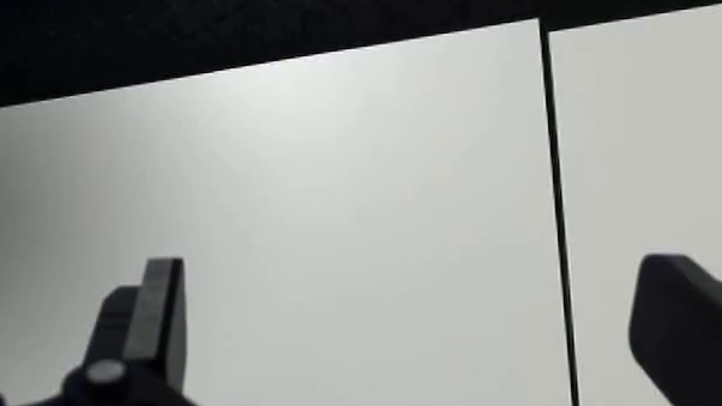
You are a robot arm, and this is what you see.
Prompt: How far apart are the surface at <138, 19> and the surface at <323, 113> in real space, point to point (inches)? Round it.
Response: 34

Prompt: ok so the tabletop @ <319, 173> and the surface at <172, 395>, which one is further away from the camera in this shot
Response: tabletop @ <319, 173>

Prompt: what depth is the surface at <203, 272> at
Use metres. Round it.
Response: 0.54

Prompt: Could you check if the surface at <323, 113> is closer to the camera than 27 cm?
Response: no

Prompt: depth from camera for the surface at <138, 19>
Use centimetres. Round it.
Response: 130

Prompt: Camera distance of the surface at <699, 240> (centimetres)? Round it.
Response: 64

